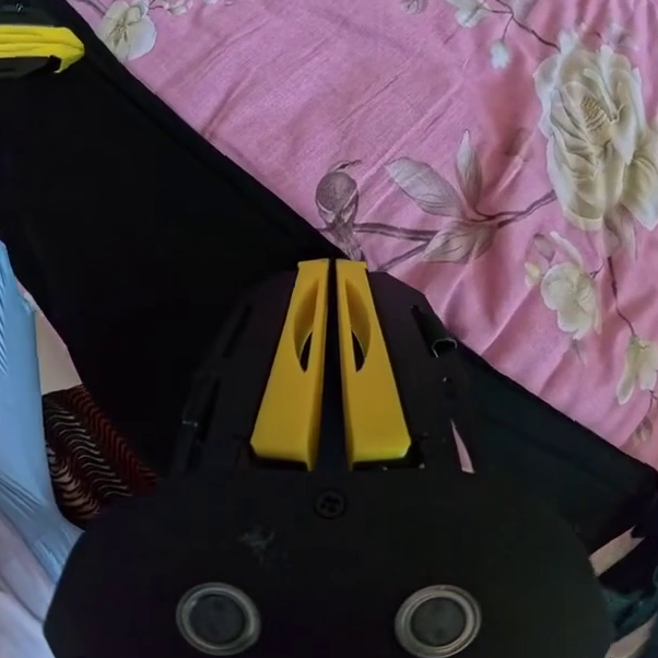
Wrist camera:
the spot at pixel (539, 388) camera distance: 19 cm
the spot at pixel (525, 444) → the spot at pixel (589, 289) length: 12 cm
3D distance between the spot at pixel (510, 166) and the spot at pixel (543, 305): 10 cm
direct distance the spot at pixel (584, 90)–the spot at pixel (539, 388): 25 cm
